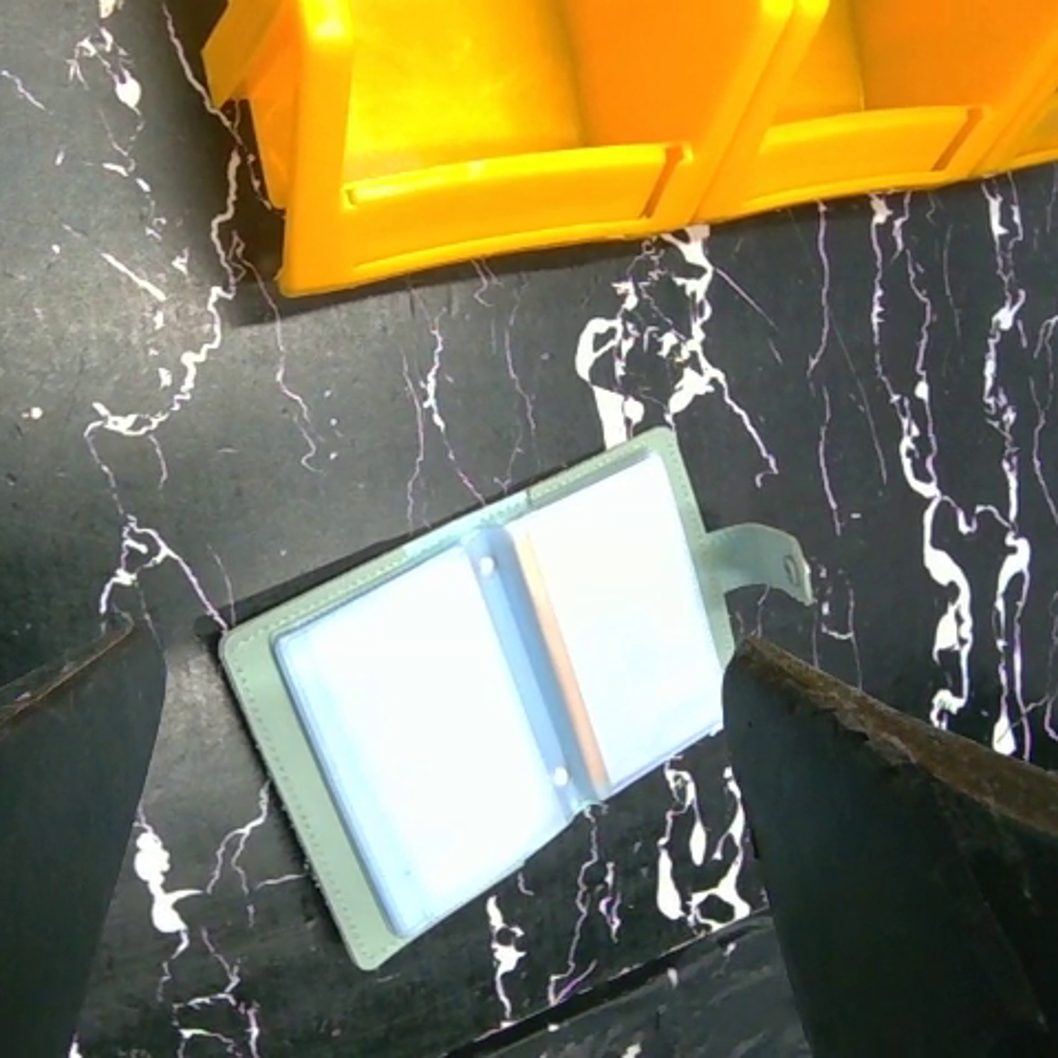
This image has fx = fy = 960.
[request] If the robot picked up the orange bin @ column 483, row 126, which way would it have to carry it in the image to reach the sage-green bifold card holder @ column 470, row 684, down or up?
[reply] Down
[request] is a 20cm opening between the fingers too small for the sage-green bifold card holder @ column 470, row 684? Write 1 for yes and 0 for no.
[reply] 0
